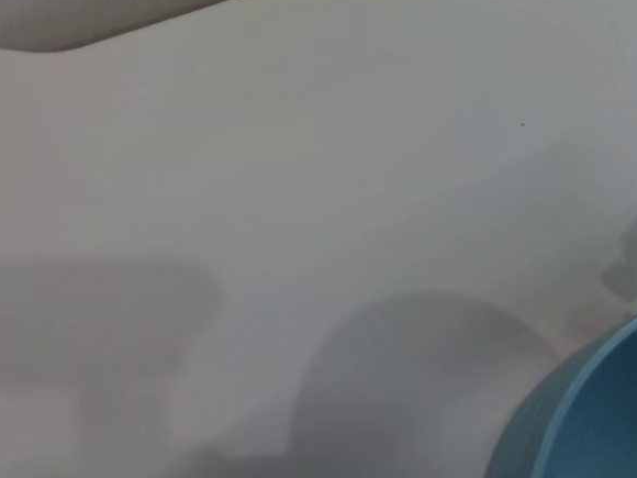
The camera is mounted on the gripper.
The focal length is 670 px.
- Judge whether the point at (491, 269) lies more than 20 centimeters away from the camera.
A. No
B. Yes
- B.
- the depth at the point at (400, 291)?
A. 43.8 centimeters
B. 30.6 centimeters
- B.
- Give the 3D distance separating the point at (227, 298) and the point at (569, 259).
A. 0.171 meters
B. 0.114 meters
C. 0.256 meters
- A.
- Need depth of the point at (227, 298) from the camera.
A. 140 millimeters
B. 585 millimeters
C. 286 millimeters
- C.
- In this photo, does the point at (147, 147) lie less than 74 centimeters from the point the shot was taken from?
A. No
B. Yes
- B.
